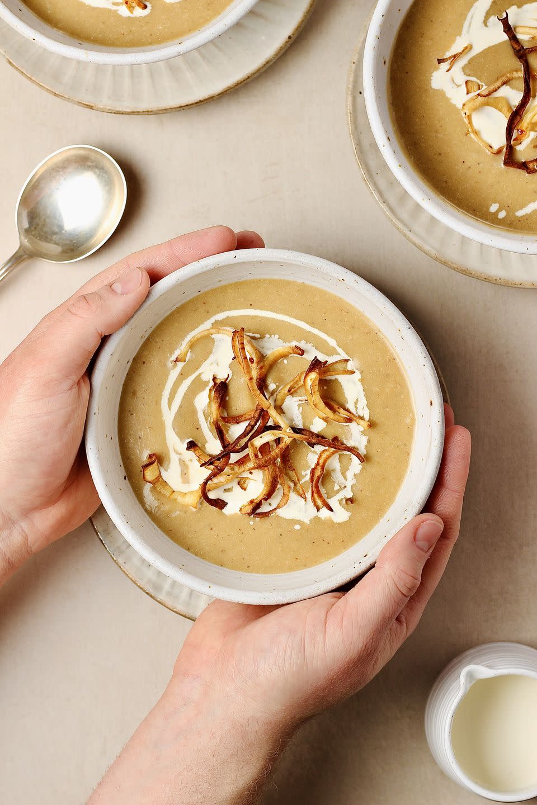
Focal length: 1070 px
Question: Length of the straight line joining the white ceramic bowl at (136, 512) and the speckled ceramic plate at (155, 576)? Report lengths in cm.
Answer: 4.5 cm

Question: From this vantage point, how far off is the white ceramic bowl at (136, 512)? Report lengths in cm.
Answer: 46.1 cm

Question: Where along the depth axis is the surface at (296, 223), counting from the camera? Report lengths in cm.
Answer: 51.2 cm

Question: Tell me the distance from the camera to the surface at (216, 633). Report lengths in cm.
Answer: 46.9 cm

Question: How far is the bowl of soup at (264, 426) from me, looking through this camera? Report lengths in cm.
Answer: 45.2 cm

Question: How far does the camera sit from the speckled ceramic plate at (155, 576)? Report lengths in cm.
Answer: 49.2 cm

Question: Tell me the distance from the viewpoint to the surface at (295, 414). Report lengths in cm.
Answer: 45.7 cm

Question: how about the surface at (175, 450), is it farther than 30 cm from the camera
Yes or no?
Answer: Yes

